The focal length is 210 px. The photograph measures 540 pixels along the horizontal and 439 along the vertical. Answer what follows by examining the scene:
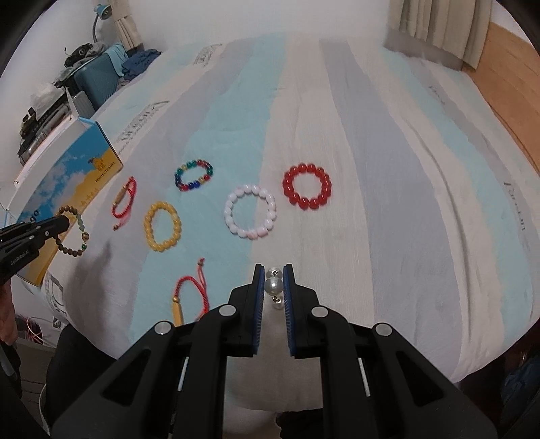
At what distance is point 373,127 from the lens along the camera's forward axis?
37.0 cm

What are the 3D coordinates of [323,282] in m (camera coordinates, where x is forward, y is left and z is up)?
(0.218, -0.052, -0.068)

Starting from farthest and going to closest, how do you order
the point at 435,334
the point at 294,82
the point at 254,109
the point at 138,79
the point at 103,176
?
the point at 138,79, the point at 294,82, the point at 254,109, the point at 103,176, the point at 435,334

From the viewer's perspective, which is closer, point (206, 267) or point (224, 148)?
point (206, 267)

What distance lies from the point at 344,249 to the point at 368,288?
0.055m

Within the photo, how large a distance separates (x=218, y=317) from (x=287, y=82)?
0.619 m

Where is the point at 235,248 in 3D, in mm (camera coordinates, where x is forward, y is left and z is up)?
(244, 48, -34)

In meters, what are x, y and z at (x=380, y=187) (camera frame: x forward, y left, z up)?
(0.282, -0.157, 0.049)

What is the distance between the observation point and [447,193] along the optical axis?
0.273 m

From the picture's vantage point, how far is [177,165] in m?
0.324

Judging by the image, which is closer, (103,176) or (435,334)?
(435,334)

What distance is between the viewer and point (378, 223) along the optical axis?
0.251m

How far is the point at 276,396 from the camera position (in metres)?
0.157

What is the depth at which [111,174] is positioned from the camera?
31.4 cm

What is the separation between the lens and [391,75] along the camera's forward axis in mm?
573

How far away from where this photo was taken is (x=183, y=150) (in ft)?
1.137

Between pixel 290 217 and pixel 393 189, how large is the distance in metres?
0.167

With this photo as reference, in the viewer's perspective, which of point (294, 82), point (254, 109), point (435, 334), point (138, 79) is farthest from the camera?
point (138, 79)

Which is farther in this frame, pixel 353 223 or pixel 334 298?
pixel 353 223

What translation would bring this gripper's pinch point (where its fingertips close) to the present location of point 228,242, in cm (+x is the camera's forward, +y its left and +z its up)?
(11.9, 5.8, 0.9)

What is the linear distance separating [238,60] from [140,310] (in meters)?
0.874

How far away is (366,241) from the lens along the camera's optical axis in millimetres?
240

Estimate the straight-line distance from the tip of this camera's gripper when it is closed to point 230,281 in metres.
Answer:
0.113

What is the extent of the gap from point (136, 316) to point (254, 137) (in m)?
0.341

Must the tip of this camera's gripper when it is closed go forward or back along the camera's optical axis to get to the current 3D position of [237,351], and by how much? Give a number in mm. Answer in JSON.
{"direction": "back", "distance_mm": 68}

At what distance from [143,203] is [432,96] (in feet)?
3.130

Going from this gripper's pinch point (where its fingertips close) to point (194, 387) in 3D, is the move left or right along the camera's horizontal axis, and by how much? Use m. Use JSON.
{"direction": "left", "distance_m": 0.022}
